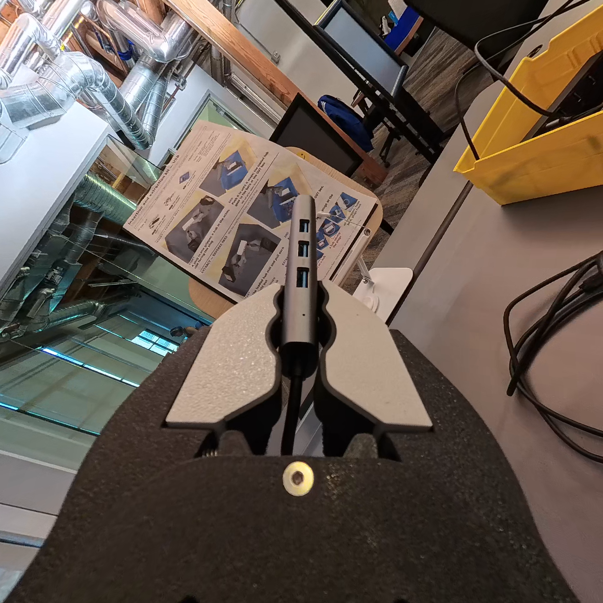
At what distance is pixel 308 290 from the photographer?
0.111 meters

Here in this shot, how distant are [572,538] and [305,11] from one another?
257.94 inches

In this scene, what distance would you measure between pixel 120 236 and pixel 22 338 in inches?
86.43

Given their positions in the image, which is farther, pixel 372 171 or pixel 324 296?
pixel 372 171

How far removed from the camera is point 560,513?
0.196m

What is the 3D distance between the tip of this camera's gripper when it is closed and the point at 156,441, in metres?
0.100

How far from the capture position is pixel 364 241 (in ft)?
1.406

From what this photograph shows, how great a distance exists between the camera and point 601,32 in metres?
0.323

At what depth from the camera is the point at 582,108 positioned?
338mm

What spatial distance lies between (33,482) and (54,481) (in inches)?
5.72

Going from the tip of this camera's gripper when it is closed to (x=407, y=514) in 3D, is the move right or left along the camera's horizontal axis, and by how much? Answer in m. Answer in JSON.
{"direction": "right", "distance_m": 0.020}

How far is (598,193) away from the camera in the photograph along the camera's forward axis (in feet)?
0.977

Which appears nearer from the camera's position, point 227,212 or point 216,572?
point 216,572

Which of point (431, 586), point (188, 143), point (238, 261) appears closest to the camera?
point (431, 586)

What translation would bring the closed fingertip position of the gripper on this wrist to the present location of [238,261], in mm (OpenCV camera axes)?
(-110, -63, 304)

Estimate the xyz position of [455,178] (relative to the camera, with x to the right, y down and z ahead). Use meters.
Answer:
(0.337, -0.269, 0.552)

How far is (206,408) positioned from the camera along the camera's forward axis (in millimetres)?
66

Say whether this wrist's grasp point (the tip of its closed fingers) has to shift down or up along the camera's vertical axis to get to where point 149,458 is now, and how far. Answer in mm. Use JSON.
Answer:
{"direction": "down", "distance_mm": 43}

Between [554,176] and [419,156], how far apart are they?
2718 millimetres

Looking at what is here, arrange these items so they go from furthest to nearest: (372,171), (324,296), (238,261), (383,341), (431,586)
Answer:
(372,171) → (238,261) → (324,296) → (383,341) → (431,586)

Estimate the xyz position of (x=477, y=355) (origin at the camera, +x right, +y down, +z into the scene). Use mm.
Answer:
(217, 66, 312)

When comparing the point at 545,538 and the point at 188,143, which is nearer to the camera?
the point at 545,538

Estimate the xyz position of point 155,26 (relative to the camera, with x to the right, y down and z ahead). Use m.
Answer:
(-1.429, -2.696, 2.484)

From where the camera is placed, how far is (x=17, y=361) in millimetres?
3755

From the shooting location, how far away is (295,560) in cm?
4.0

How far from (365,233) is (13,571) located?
11.368ft

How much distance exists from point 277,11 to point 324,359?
6.281m
